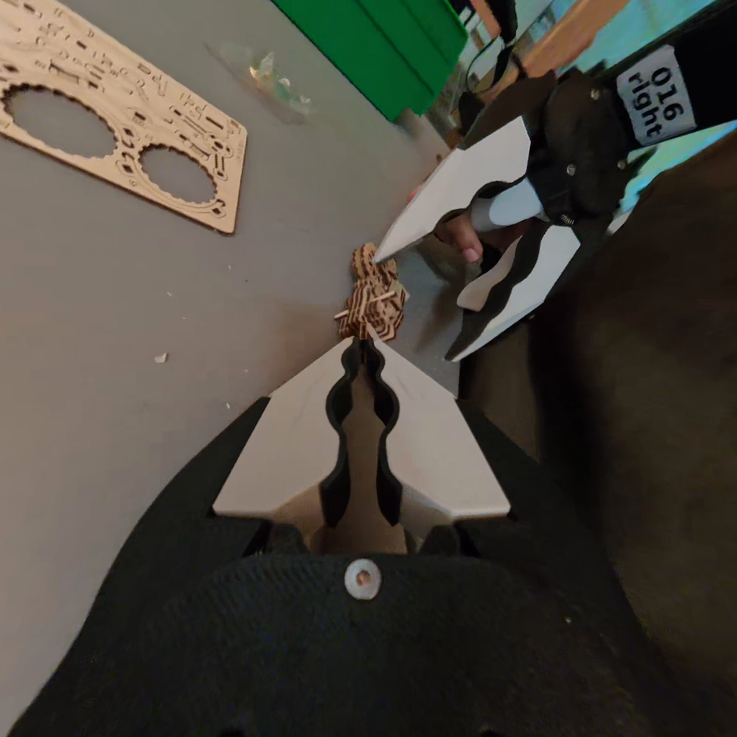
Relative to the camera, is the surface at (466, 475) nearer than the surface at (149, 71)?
Yes.
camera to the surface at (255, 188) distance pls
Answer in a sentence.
It's 187 millimetres away.
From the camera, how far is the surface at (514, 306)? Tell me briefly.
Approximately 166 millimetres.
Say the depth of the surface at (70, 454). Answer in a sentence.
It's roughly 97 millimetres from the lens.
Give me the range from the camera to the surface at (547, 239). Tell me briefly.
Roughly 168 millimetres from the viewpoint.
